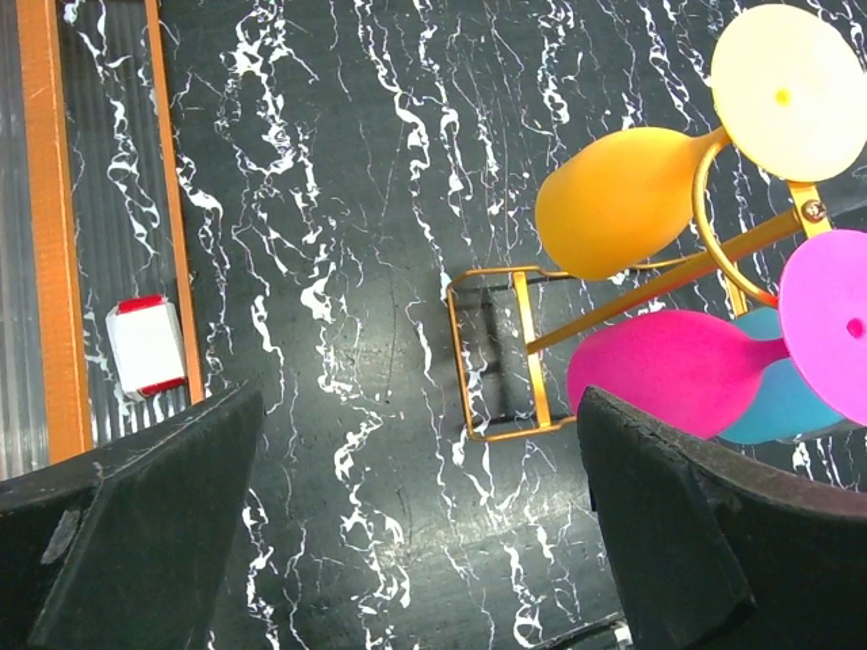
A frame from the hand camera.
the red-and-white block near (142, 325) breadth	0.05 meters.
